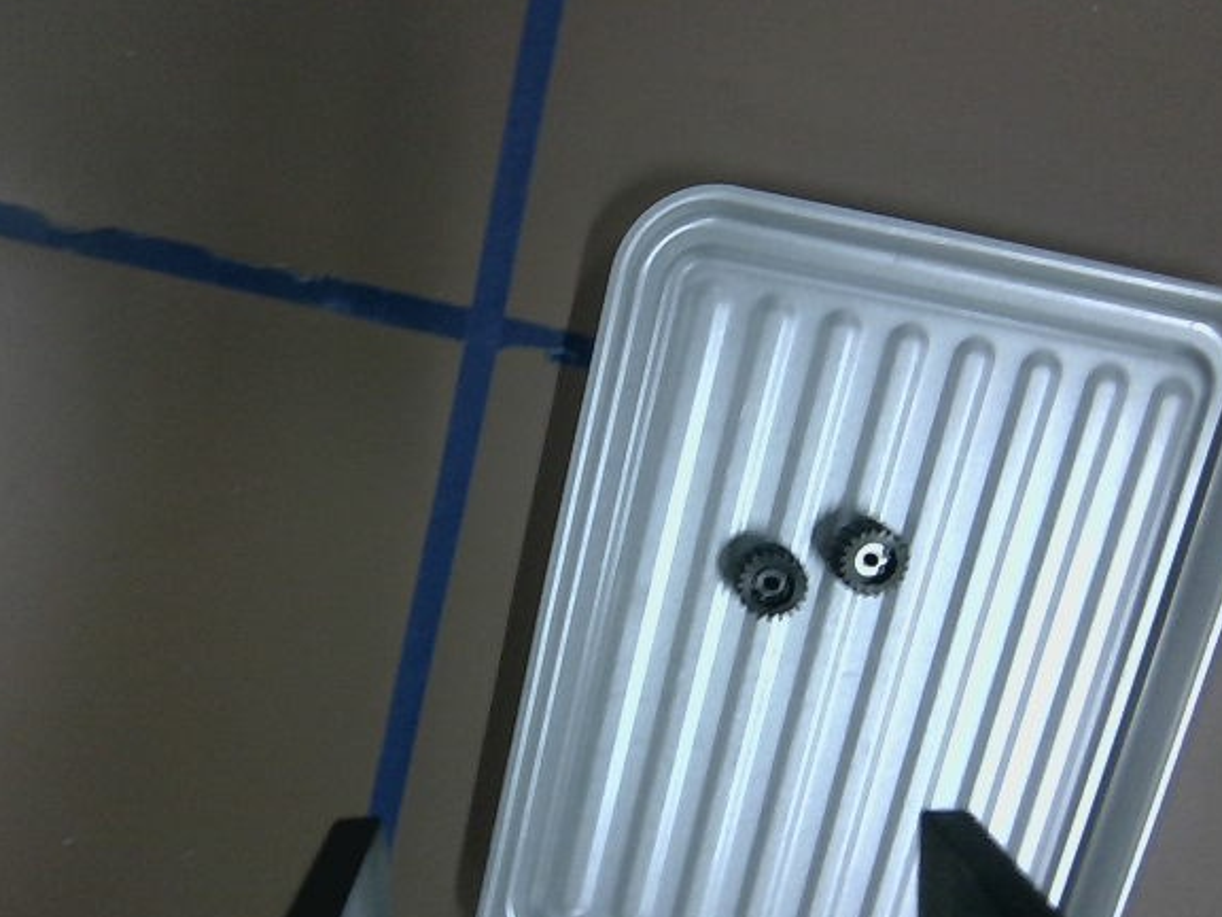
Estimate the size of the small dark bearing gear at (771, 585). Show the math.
Real span ≈ 2.4 cm
Edges: (752, 540), (784, 614)
Span in the image = √((784 − 752)² + (614 − 540)²) = 81 px
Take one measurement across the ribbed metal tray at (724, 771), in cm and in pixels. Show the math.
Real span ≈ 20.1 cm
Edges: (550, 575), (1188, 707)
Span in the image = √((1188 − 550)² + (707 − 575)²) = 652 px
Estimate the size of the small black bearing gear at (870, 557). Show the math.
Real span ≈ 2.3 cm
Edges: (841, 529), (897, 584)
Span in the image = √((897 − 841)² + (584 − 529)²) = 78 px
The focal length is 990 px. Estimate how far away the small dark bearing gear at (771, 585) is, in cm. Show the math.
Distance from the camera = focal length × real span ÷ span in the image = 990 × 2.4 ÷ 81 = 29.3 cm
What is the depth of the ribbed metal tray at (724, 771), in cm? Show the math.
Distance from the camera = focal length × real span ÷ span in the image = 990 × 20.1 ÷ 652 = 30.5 cm
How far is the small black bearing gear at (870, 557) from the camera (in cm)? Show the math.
Distance from the camera = focal length × real span ÷ span in the image = 990 × 2.3 ÷ 78 = 29.2 cm
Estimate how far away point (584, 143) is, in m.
0.279
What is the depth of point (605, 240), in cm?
28.4
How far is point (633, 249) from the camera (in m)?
0.273
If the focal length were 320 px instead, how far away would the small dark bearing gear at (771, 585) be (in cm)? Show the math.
Distance from the camera = focal length × real span ÷ span in the image = 320 × 2.4 ÷ 81 = 9.5 cm
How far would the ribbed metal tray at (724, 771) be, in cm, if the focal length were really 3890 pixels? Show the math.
Distance from the camera = focal length × real span ÷ span in the image = 3890 × 20.1 ÷ 652 = 119.9 cm
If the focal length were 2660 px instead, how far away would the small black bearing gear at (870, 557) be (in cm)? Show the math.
Distance from the camera = focal length × real span ÷ span in the image = 2660 × 2.3 ÷ 78 = 78.4 cm
